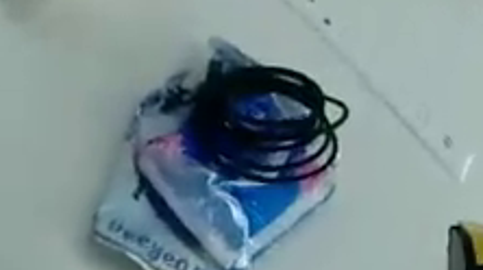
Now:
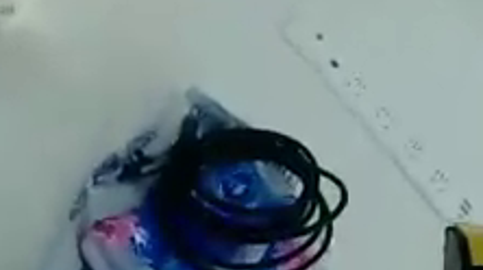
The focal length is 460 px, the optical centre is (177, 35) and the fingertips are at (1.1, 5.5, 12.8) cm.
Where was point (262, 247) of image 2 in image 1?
[284, 153]
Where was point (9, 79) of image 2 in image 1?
[62, 32]
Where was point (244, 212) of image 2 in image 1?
[269, 124]
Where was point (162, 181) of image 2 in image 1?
[197, 109]
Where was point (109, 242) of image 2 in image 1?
[163, 151]
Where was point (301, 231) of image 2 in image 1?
[313, 141]
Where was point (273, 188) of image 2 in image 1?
[286, 113]
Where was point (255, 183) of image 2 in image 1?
[272, 111]
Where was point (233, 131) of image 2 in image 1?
[251, 69]
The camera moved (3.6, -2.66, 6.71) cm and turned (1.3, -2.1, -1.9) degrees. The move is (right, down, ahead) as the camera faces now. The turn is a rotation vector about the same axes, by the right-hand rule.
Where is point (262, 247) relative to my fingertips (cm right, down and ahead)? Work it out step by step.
Match in image 1: (284, 153)
Lens distortion: too large to triangulate
Depth ≈ 23.8 cm
Right of the camera ≈ 4.8 cm
Down from the camera ≈ 12.0 cm
From the fingertips = (right, down, depth) - fingertips = (4.8, 12.0, 23.8) - (1.1, 5.5, 12.8) = (3.7, 6.5, 11.0) cm
Would the fingertips close on that exact spot? no
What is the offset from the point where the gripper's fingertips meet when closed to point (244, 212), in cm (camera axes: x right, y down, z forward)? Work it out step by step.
Match in image 1: (269, 124)
Lens distortion: too large to triangulate
Depth ≈ 24.2 cm
Right of the camera ≈ 3.8 cm
Down from the camera ≈ 9.9 cm
From the fingertips = (right, down, depth) - fingertips = (3.8, 9.9, 24.2) - (1.1, 5.5, 12.8) = (2.7, 4.4, 11.4) cm
Would the fingertips close on that exact spot? no
